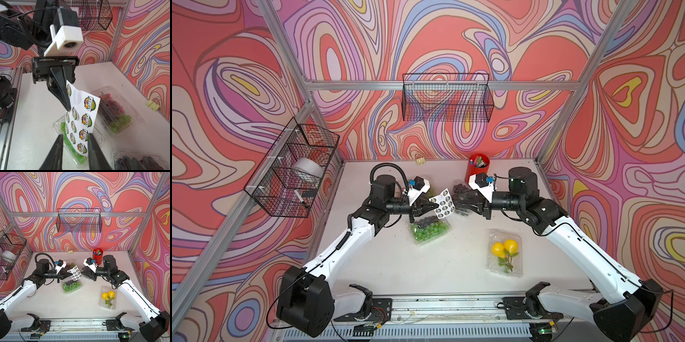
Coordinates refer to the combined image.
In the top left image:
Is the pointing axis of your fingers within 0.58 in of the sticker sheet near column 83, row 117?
Nope

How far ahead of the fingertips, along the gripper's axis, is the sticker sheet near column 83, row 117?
2.2 in

